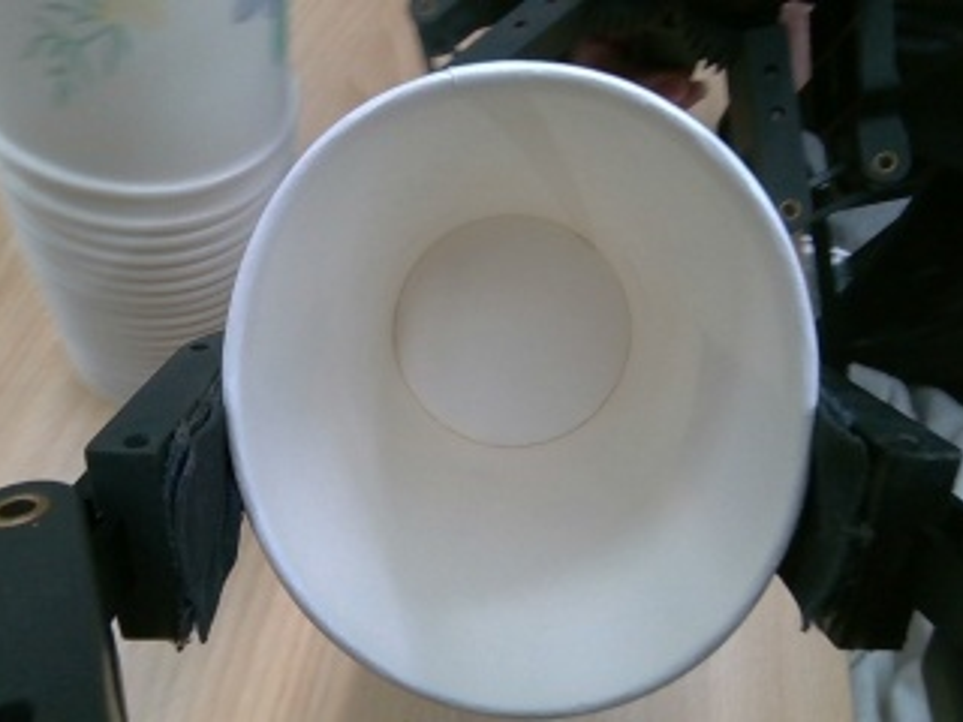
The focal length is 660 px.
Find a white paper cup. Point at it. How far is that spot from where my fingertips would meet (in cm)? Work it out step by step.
Where the fingertips would meet: pixel (473, 373), depth ≈ 11.2 cm
White paper cup: pixel (525, 368), depth ≈ 12.7 cm
Ahead = object depth - fingertip depth = 12.7 - 11.2 = 1.5 cm
Right of the fingertips ≈ 1.1 cm
Down from the fingertips ≈ -0.1 cm
Distance = √(ahead² + right² + down²) = √(1.5² + 1.1² + (-0.1)²) = 1.9 cm
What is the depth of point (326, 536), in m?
0.087
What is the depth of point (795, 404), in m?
0.079
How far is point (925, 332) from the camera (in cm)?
35.7
